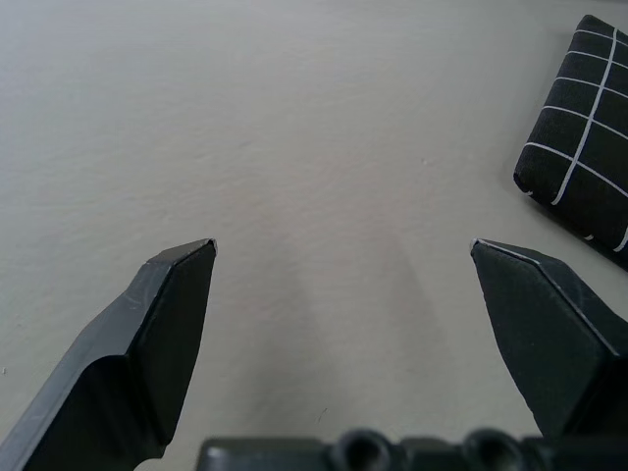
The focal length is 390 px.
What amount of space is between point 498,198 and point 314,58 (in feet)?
0.413

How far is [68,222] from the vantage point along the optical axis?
0.135 metres

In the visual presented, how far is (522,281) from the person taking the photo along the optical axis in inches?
3.13

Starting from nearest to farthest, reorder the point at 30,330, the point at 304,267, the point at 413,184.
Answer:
the point at 30,330, the point at 304,267, the point at 413,184

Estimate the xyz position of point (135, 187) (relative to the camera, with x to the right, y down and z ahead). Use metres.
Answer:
(-0.068, -0.020, 0.148)

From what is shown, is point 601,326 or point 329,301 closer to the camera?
point 601,326

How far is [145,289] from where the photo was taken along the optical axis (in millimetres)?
69

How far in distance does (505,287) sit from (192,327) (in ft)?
0.229

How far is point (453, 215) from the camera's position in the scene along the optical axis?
0.181 meters

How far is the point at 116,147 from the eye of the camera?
15.6 centimetres

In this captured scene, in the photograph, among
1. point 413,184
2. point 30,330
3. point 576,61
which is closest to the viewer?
point 30,330

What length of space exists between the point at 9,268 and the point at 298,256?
3.80 inches

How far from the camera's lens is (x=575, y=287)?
0.229 ft

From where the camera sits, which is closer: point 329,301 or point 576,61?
point 329,301

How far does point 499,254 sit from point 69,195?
145 millimetres

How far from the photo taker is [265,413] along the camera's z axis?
11.7 cm

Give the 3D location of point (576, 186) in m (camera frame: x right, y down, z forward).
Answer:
(0.129, -0.025, 0.185)

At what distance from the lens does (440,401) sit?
5.22 inches

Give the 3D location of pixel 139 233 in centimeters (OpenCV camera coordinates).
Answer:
(-6.3, -0.2, 13.9)

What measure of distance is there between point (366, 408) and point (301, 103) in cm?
14.4

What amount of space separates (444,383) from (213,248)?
3.70 inches

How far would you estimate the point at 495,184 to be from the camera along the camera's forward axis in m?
0.199

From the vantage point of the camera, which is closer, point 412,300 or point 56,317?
point 56,317
